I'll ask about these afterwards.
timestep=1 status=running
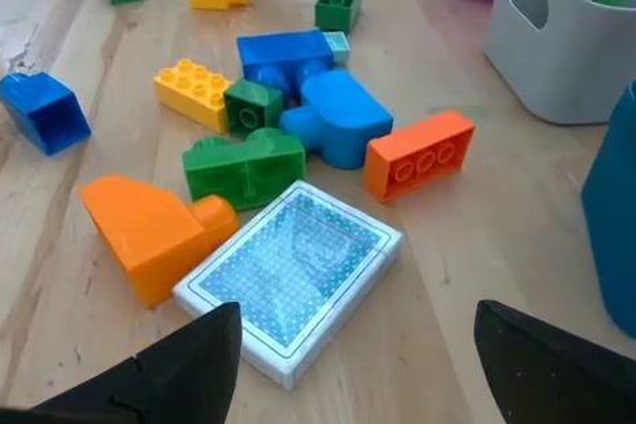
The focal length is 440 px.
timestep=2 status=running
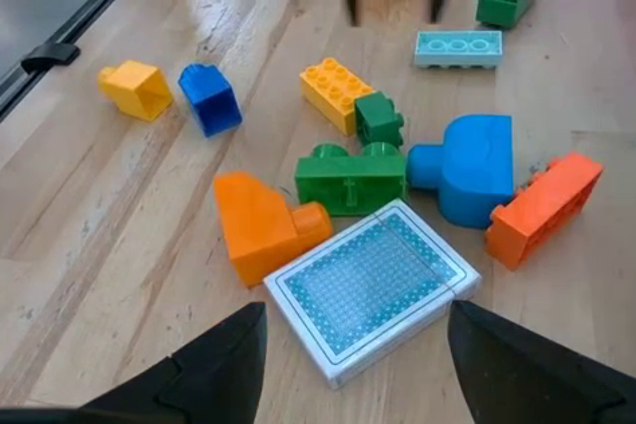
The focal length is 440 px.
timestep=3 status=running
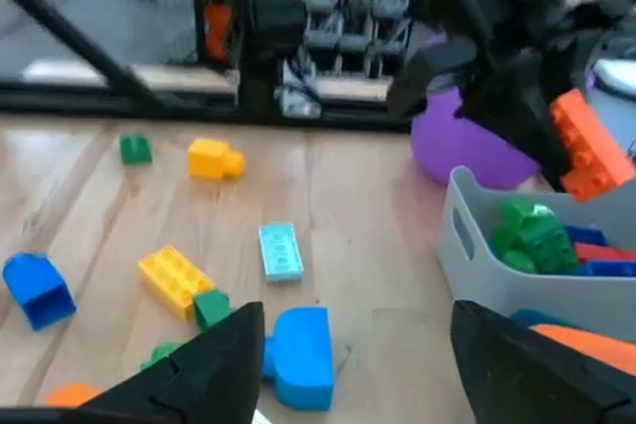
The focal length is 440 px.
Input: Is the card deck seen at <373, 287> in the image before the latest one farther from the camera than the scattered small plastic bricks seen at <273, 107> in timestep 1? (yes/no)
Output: No.
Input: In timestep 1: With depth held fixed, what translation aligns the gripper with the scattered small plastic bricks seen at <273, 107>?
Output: 1.4 inches left, 1.6 inches up.
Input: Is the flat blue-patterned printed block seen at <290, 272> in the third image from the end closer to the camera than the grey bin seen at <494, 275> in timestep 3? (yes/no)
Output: Yes.
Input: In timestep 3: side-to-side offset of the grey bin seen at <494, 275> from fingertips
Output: 4.5 inches right.
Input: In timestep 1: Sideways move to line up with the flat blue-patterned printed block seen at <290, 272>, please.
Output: 0.9 inches left.
